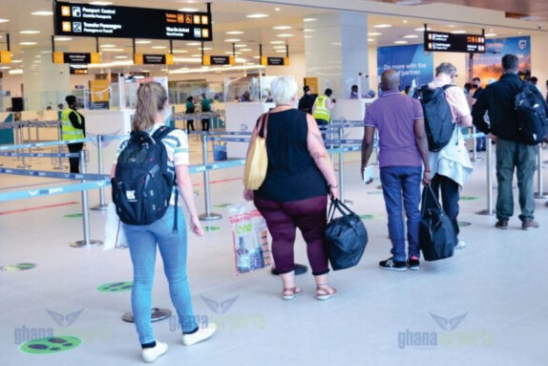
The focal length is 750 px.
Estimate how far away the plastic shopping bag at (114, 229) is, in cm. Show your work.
Opposite edges: (109, 202), (116, 248)
Real span: about 26.7 cm
Span in the image = sqrt((116 - 109)^2 + (248 - 202)^2) = 47 px
Depth = focal length * real span / span in the image = 750 * 26.7 / 47 = 426.1 cm
